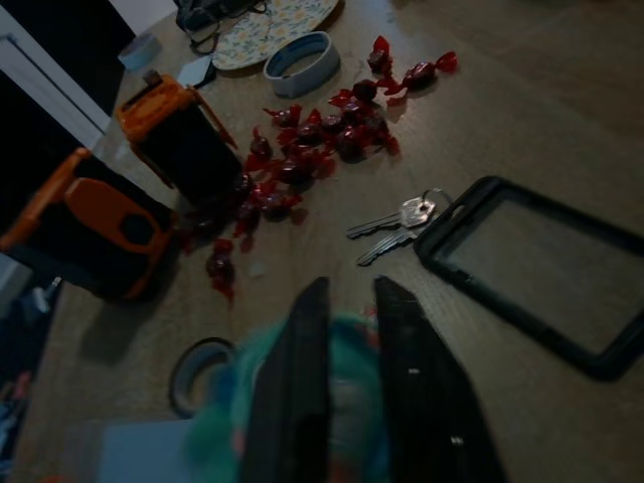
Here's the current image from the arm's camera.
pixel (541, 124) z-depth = 0.245 m
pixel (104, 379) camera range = 0.271 m
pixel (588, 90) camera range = 0.245 m
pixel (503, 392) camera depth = 0.169 m
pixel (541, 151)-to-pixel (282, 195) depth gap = 0.067 m
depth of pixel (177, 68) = 0.597 m
